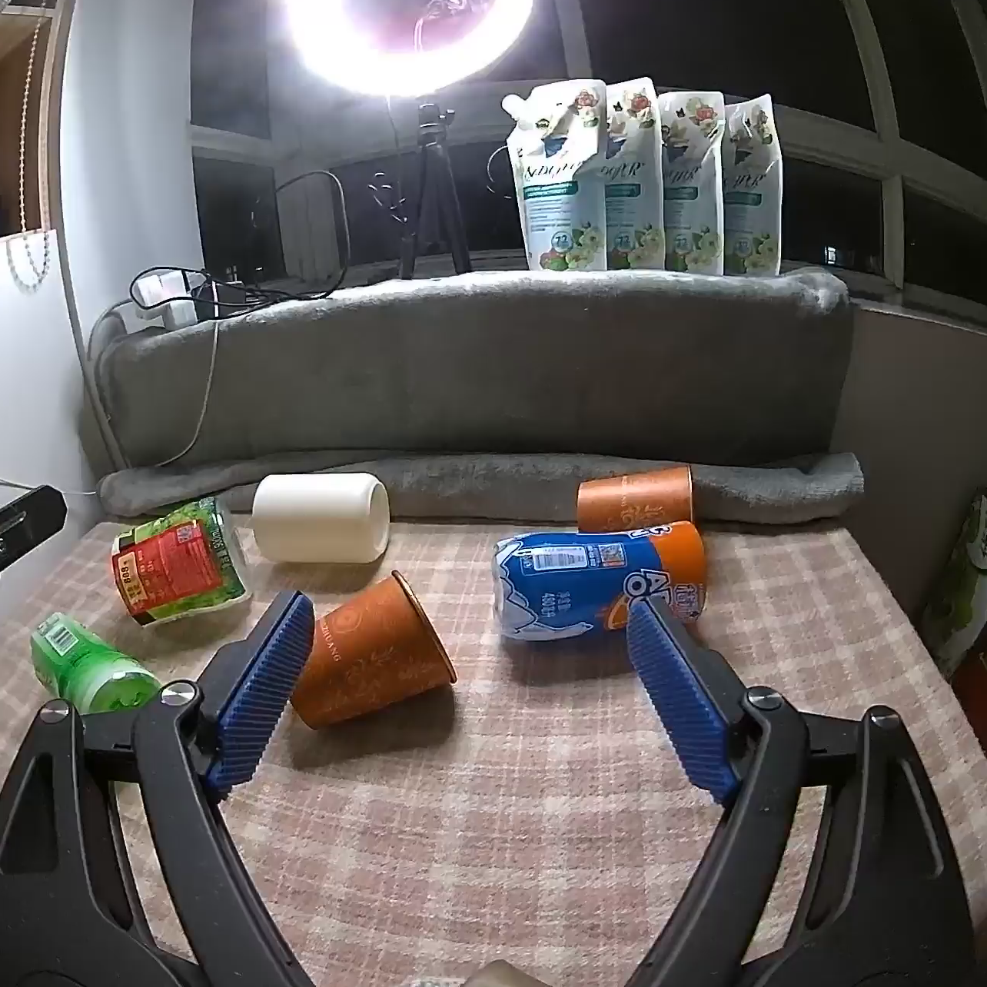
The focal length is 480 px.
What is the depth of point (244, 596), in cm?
32.3
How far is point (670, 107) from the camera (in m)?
0.37
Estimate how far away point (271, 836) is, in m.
0.17
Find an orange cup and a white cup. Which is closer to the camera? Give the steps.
Orange cup: pixel (377, 652), depth ≈ 22.3 cm
White cup: pixel (304, 516), depth ≈ 34.6 cm
Compare the depths: 22.3 < 34.6
Answer: orange cup
